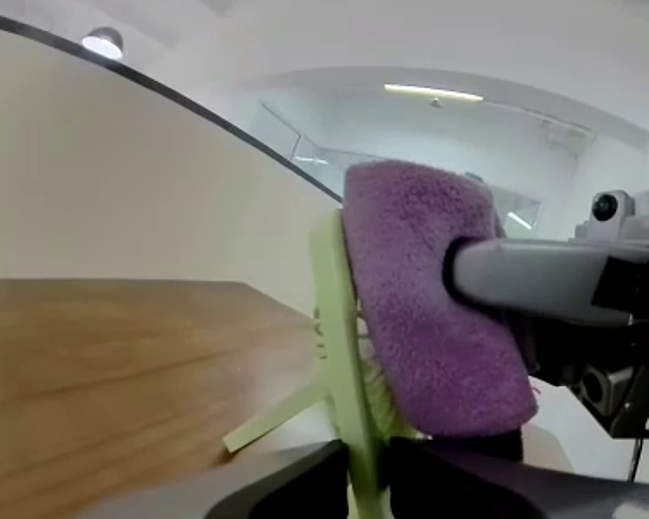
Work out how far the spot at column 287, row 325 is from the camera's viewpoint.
38.1 cm

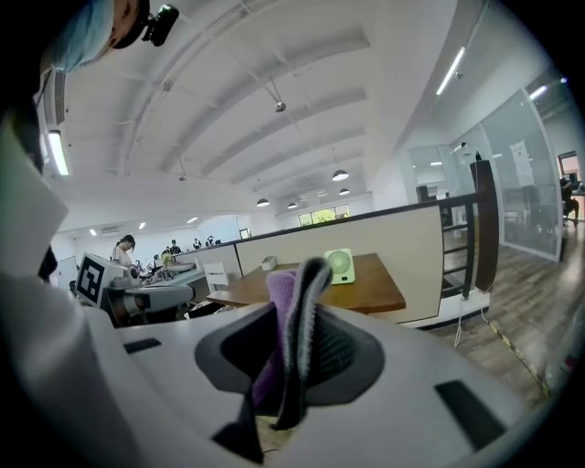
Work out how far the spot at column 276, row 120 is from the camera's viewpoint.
298.1 cm

